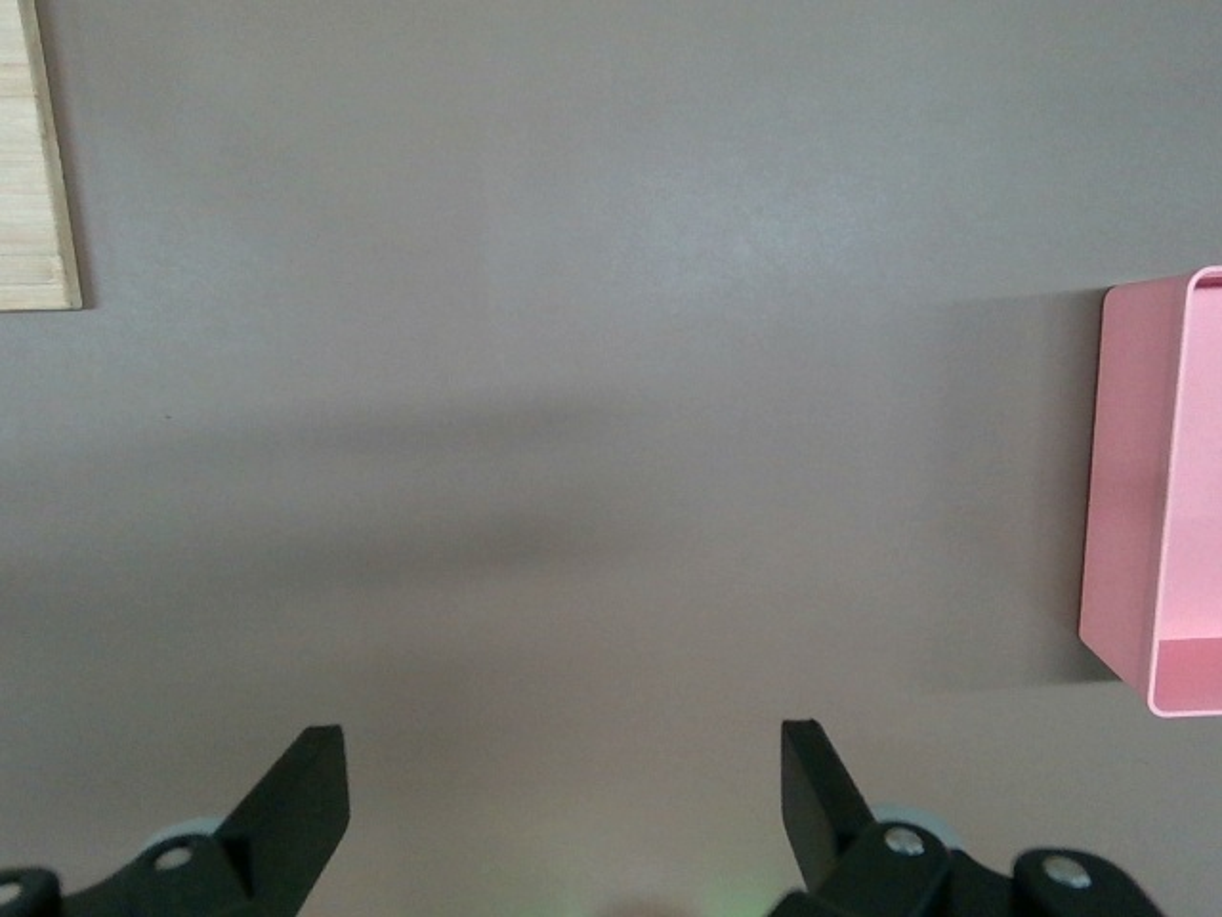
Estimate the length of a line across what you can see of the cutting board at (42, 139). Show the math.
True size ≈ 19.4 cm
Edges: (42, 44), (42, 310)
Size in pixels = 310 - 44 = 266 px
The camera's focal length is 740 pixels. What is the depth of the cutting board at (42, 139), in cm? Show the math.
Depth = focal length × true size / size in pixels = 740 × 19.4 / 266 = 54.0 cm
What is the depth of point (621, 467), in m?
0.60
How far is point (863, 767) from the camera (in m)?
0.66
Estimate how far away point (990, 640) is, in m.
0.63
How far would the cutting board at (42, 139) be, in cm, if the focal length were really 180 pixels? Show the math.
Depth = focal length × true size / size in pixels = 180 × 19.4 / 266 = 13.1 cm
